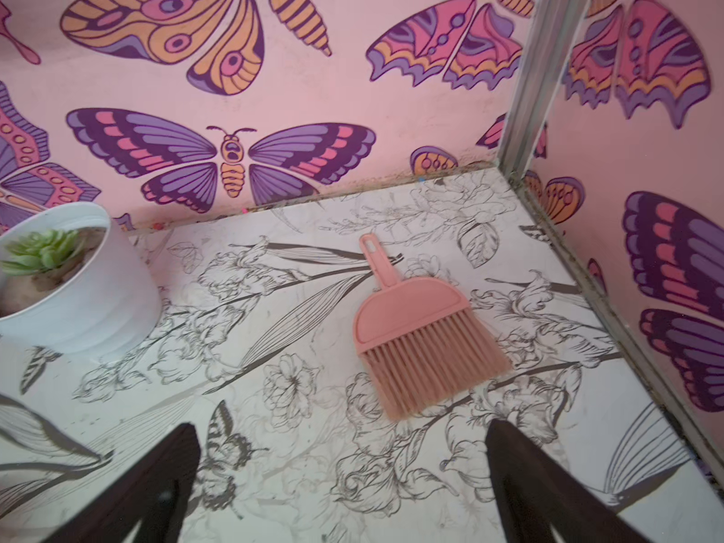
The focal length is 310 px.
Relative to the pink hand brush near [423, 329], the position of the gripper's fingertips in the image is lower.
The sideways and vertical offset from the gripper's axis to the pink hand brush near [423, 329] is 7.6 cm to the right and 9.3 cm down.
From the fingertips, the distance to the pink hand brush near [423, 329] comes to 21.2 cm.
